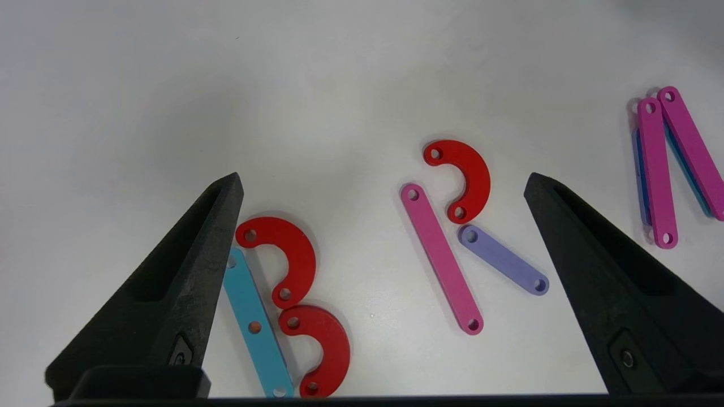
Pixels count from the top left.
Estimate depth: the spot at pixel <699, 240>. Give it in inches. The camera is separated from the spot at pixel <699, 240> by 12.7 inches.
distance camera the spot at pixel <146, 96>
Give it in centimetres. Relative to the camera, the spot at pixel <146, 96> sits at a depth of 27.0 centimetres.
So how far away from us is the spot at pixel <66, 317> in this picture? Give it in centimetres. From the lens, the spot at pixel <66, 317> is about 25.7 centimetres away.
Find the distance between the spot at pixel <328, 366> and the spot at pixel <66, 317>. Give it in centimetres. Between the spot at pixel <328, 366> and the spot at pixel <66, 317>, the distance is 19.0 centimetres.
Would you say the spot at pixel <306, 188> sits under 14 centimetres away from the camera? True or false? false
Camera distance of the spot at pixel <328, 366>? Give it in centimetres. The distance from the camera to the spot at pixel <328, 366> is 27.1 centimetres.
